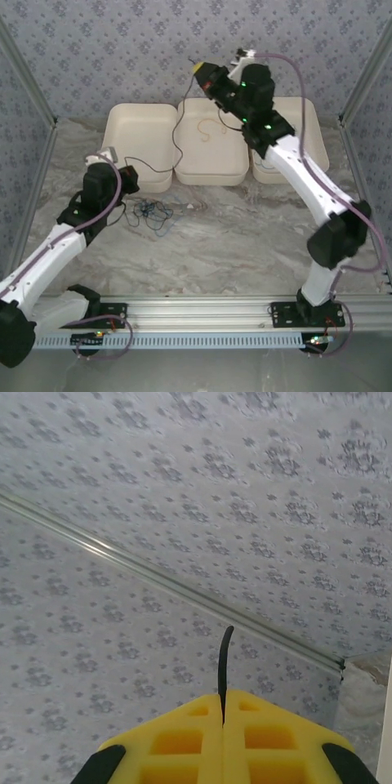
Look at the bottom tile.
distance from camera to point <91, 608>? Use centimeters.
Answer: Depth: 70.2 centimeters.
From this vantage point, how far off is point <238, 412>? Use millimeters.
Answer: It's about 351 millimeters away.
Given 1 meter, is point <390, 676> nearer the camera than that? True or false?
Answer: True
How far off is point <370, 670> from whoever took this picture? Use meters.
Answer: 0.666 meters or so.
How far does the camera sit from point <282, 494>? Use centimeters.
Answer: Around 42.3 centimeters.
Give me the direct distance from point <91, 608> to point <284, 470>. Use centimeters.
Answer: Close to 49.6 centimeters.
